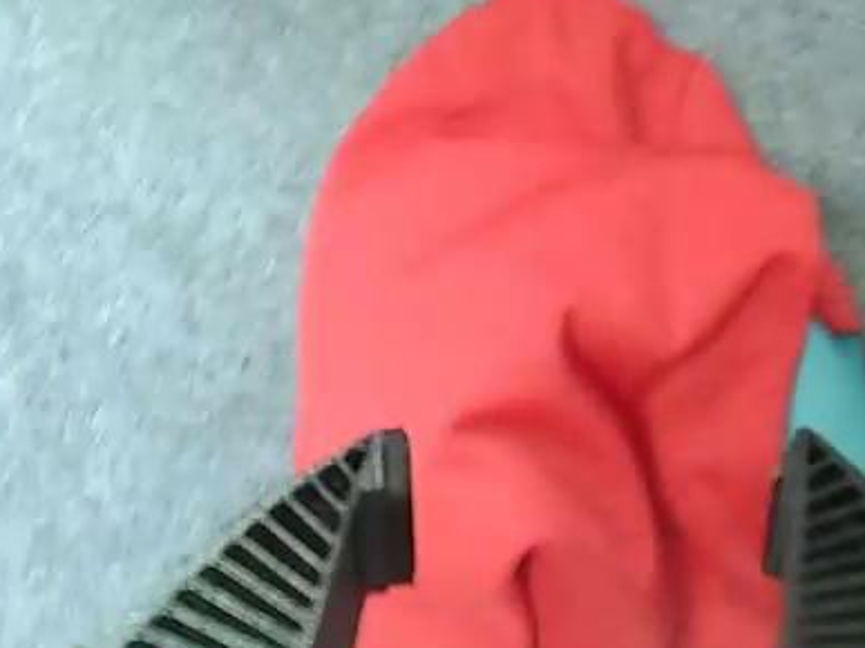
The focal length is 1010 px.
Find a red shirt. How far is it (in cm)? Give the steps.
Position in the image: (586, 244)
Opposite edges: (300, 390), (785, 412)
Apparent size = √((785 − 300)² + (412 − 390)²) = 485 px
Physical size ≈ 13.7 cm
Distance from the camera = focal length × physical size / apparent size = 1010 × 13.7 / 485 = 28.5 cm
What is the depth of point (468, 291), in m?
0.270
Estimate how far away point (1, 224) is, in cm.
40.3
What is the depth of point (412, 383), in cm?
26.2
